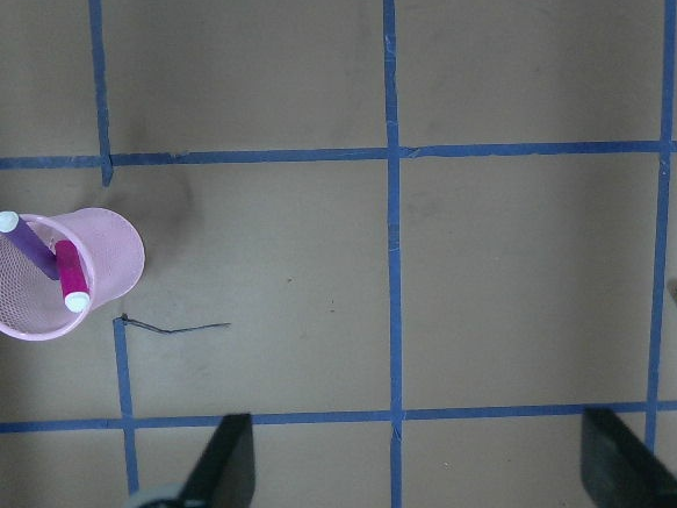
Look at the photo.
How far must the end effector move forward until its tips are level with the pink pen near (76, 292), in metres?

0.221 m

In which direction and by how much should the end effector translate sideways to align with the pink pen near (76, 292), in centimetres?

22.3 cm to the left

